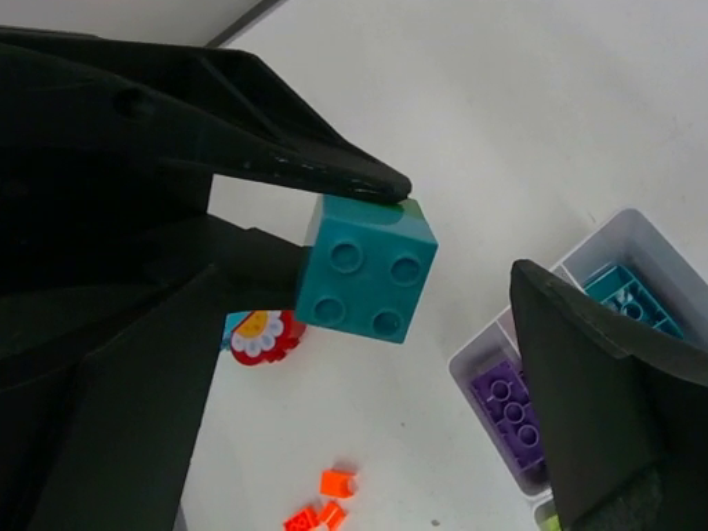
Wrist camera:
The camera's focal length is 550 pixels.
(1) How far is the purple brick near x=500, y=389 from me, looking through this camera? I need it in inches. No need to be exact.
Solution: Maybe 14in.
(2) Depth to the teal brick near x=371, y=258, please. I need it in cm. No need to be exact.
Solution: I'd estimate 14cm.
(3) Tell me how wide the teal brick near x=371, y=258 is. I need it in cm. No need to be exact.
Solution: Approximately 3cm.
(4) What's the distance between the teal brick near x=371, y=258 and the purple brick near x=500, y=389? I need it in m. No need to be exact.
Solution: Looks like 0.26m.
